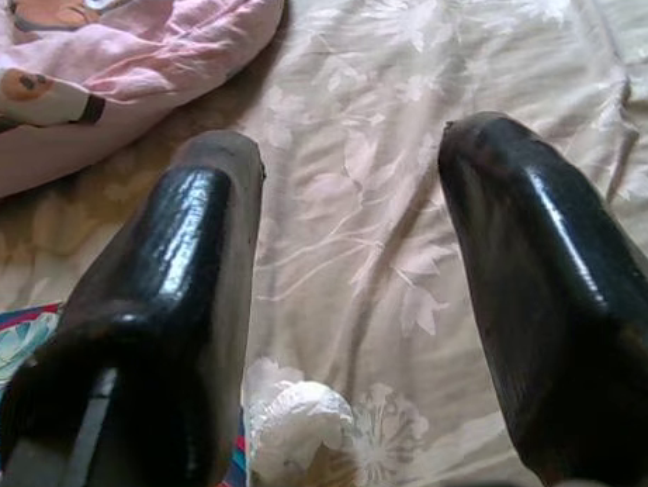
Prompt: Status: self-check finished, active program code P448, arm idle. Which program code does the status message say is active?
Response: The active program code is P448.

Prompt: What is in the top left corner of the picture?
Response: Pink fabric with a cartoon print

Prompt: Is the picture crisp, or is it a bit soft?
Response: It is a bit soft, with fine detail looking slightly blurred.

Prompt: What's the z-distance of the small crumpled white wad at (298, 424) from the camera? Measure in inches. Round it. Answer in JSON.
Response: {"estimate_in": 11}

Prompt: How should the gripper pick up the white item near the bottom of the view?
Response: Close gently around its sides

